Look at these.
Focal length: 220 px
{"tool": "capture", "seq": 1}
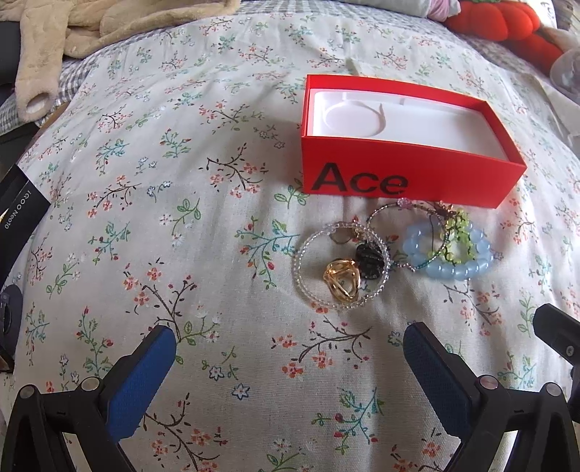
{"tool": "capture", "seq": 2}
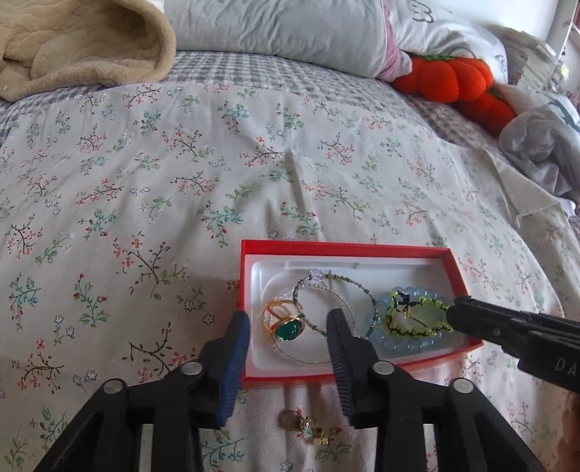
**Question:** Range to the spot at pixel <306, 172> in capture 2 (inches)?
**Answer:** 12.9 inches

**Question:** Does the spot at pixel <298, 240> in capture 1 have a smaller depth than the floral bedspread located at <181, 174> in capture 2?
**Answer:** Yes

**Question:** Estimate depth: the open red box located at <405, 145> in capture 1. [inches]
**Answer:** 5.9 inches

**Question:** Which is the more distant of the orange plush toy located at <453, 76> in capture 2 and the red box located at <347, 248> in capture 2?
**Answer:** The orange plush toy

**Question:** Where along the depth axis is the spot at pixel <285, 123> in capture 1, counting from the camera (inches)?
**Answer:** 9.6 inches

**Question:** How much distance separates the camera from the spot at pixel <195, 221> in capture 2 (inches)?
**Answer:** 9.5 inches

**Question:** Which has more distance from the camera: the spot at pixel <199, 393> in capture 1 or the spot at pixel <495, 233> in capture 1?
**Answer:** The spot at pixel <495, 233> in capture 1

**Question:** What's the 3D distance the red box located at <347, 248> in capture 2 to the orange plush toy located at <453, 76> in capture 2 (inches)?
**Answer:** 28.4 inches

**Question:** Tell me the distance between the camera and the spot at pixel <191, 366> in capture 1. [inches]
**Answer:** 5.5 inches

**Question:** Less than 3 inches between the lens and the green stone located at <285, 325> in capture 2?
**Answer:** No

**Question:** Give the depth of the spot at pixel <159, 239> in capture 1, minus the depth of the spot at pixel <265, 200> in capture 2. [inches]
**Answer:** -3.6 inches

